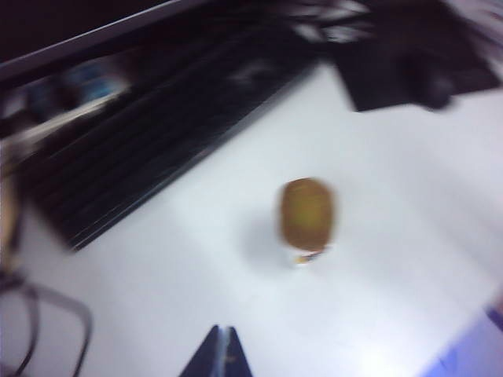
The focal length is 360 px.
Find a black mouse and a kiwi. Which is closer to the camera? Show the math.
Black mouse: pixel (428, 82), depth ≈ 51.2 cm
Kiwi: pixel (306, 200), depth ≈ 31.8 cm
Depths: 31.8 < 51.2
Closer: kiwi
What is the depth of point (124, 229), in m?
0.41
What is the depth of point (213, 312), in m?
0.37
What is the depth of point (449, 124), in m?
0.51
